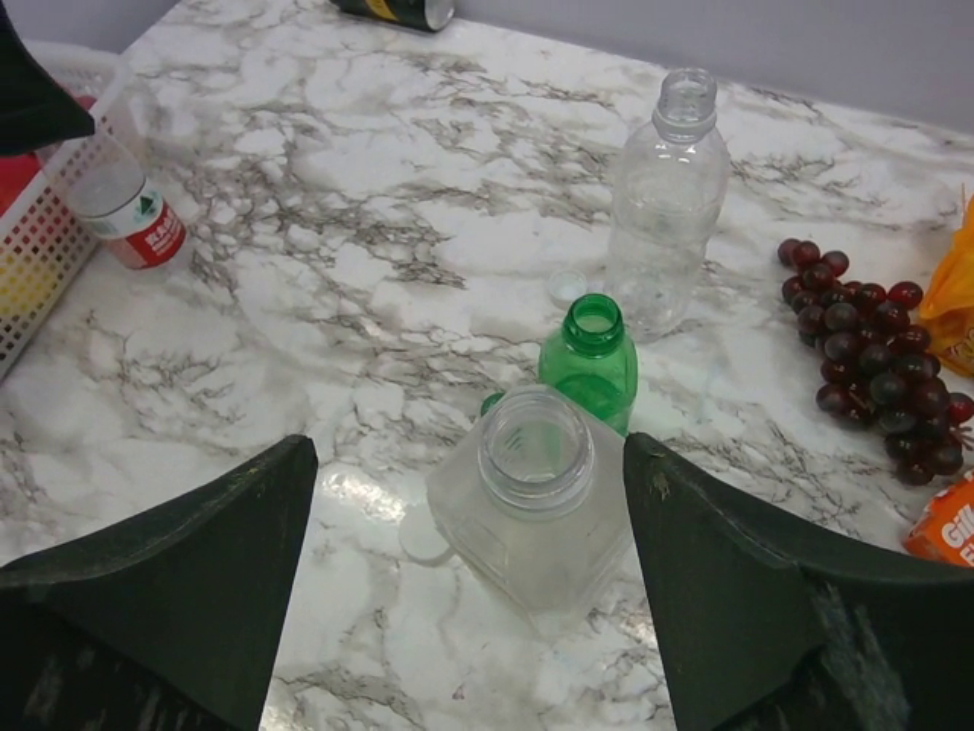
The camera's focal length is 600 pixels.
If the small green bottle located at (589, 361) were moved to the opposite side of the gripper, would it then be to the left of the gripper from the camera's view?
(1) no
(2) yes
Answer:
2
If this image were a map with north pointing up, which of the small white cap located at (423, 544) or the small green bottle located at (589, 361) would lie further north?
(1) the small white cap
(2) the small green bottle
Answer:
2
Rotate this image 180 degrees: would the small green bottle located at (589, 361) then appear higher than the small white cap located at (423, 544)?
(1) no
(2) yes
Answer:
1
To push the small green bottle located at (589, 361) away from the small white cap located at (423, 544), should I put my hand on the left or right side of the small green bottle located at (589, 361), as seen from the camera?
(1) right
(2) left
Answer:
2
